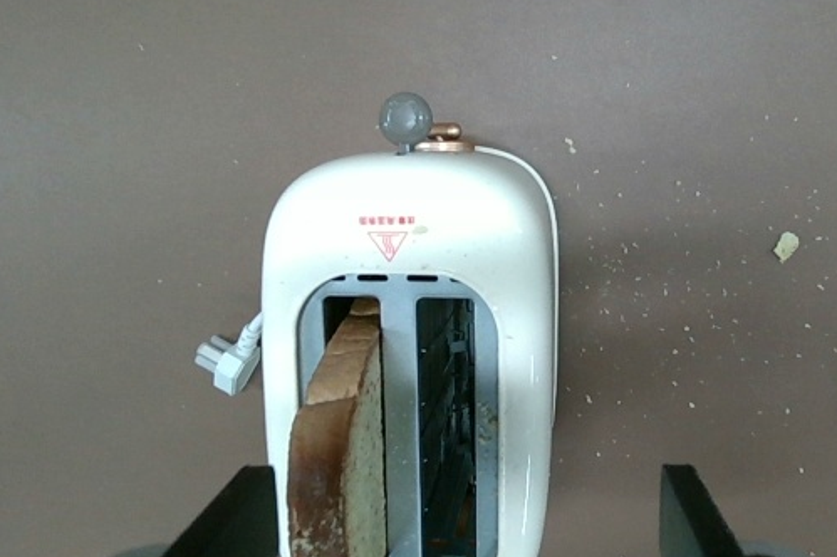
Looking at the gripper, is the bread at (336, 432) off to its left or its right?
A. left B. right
A. left
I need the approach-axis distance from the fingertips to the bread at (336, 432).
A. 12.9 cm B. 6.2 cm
B. 6.2 cm
